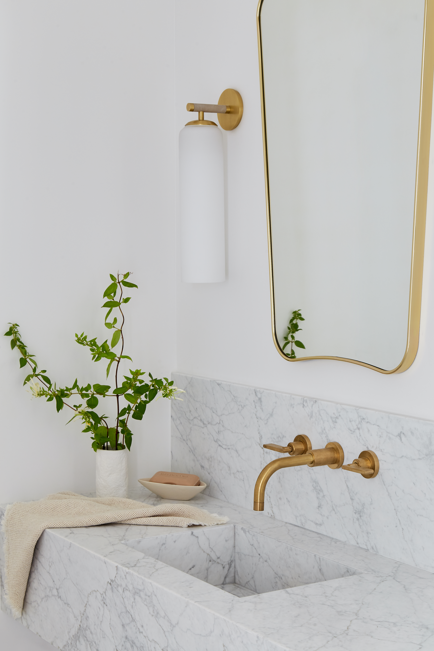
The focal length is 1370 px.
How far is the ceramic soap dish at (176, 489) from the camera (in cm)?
311.3
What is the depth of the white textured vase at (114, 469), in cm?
310.6
